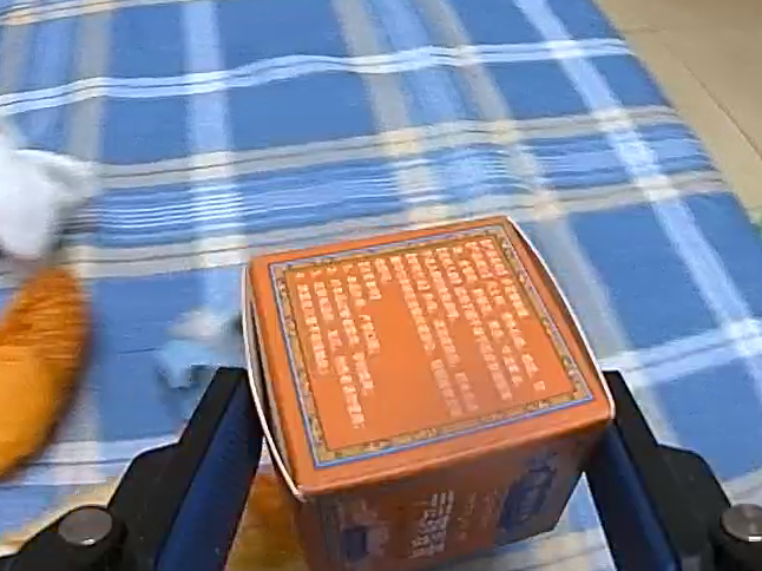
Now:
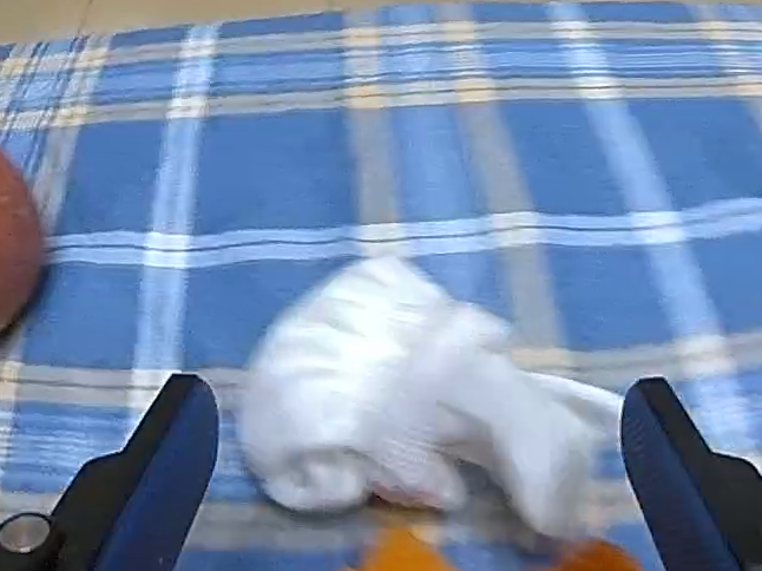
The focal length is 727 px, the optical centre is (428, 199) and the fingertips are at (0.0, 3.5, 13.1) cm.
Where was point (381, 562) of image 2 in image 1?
out of view
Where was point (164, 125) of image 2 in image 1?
out of view
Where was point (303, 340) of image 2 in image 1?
out of view
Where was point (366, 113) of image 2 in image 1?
[17, 27]
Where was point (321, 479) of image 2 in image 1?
out of view
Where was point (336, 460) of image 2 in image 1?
out of view
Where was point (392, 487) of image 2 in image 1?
out of view
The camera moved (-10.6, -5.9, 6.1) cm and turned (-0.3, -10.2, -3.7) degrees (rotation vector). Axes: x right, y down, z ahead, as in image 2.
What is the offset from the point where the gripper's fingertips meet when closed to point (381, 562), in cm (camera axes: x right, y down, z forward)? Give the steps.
Same point in image 1: out of view, so can't triangulate
Depth ≈ 14.3 cm
Right of the camera ≈ -1.0 cm
Down from the camera ≈ 7.8 cm
From the fingertips = (right, down, depth) − fingertips = (-1.0, 7.8, 14.3) − (0.0, 3.5, 13.1) = (-1.0, 4.3, 1.2) cm
Would the fingertips close on that exact spot? no
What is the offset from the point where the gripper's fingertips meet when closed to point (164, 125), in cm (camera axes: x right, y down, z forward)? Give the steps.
Same point in image 1: out of view, so can't triangulate
Depth ≈ 24.7 cm
Right of the camera ≈ -9.4 cm
Down from the camera ≈ -2.6 cm
From the fingertips = (right, down, depth) − fingertips = (-9.4, -2.6, 24.7) − (0.0, 3.5, 13.1) = (-9.4, -6.1, 11.6) cm
Would the fingertips close on that exact spot? no
